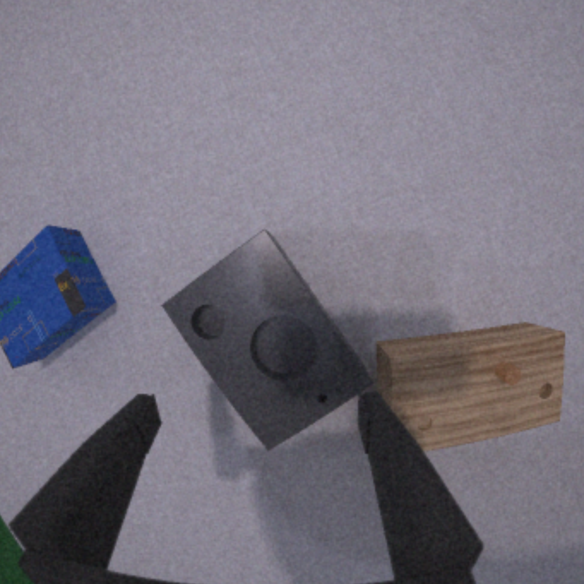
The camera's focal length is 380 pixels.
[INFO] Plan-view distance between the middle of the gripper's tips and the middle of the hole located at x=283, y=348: 1.6 cm
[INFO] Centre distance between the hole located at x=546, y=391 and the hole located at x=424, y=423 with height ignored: 6.7 cm
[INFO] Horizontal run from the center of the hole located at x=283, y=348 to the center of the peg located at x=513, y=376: 10.3 cm
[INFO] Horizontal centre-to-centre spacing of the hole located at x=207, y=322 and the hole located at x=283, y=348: 3.6 cm
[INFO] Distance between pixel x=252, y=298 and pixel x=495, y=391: 12.2 cm
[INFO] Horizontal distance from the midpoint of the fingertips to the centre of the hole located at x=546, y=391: 13.8 cm
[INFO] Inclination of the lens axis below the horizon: 86°
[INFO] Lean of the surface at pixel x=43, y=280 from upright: 90°
